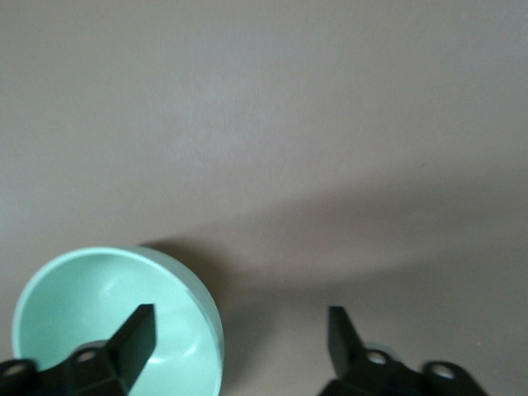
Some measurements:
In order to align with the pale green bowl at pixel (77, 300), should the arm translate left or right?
Left.
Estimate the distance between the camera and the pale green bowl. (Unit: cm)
22.0 centimeters.
